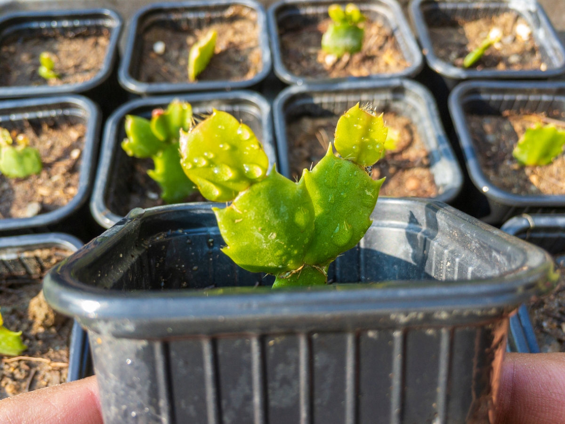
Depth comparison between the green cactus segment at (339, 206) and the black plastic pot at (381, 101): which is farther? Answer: the black plastic pot
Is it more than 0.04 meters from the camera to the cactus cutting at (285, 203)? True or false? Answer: true
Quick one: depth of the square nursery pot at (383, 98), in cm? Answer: around 19.8 centimeters
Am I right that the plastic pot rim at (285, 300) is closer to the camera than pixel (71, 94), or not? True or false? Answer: true
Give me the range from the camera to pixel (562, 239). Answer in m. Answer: around 0.163 meters
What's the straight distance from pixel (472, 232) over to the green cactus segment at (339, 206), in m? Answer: around 0.022 meters
